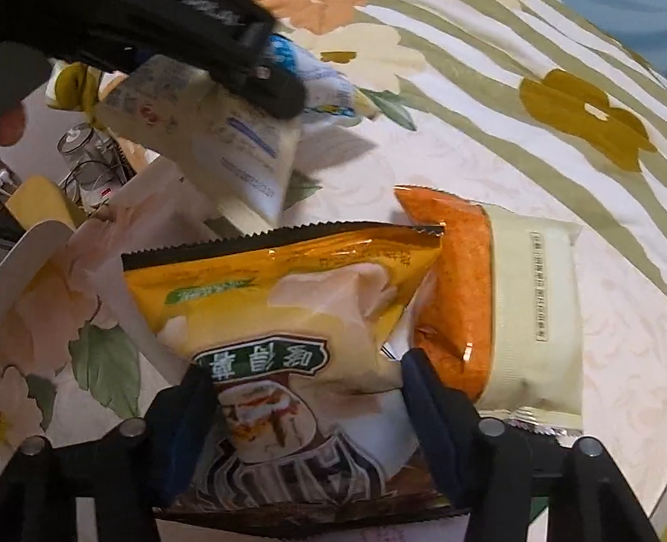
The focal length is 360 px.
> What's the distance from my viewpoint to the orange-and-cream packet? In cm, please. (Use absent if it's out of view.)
11.8 cm
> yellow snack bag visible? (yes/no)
yes
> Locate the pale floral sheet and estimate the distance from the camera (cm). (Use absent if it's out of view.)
[455, 156], 21.6 cm
